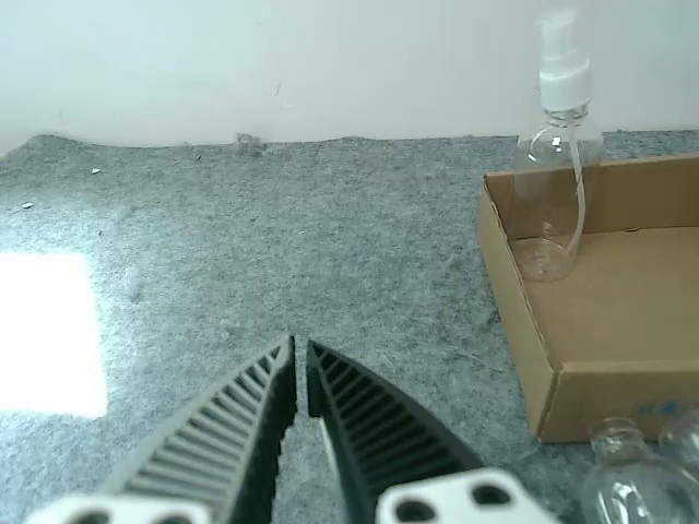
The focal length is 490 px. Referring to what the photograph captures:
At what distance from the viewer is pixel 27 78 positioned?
1.797ft

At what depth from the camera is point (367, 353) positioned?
0.914ft

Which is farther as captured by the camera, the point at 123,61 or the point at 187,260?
the point at 123,61

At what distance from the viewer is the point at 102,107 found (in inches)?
22.17

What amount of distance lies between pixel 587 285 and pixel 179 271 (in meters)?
0.272

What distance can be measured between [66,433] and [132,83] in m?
0.403

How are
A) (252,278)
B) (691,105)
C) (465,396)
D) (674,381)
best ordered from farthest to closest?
(691,105) > (252,278) > (465,396) > (674,381)

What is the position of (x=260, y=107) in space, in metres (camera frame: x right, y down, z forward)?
(-0.095, -0.170, 0.533)

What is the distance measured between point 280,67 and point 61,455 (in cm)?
39.2

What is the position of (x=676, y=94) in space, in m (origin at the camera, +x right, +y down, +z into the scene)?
(0.292, -0.152, 0.438)

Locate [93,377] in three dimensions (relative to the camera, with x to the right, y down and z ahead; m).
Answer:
(-0.150, 0.066, 0.291)

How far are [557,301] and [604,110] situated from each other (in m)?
0.257

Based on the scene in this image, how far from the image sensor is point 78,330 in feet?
1.065

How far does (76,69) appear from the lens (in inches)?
20.99

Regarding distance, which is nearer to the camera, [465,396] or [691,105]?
[465,396]

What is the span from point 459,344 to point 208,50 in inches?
15.69

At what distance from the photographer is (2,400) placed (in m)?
0.289

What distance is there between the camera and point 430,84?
1.584 ft

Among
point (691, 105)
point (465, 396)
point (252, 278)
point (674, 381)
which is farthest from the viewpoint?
point (691, 105)

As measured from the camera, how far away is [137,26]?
491 mm

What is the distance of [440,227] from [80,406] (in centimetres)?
25.3

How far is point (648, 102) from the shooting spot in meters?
0.448
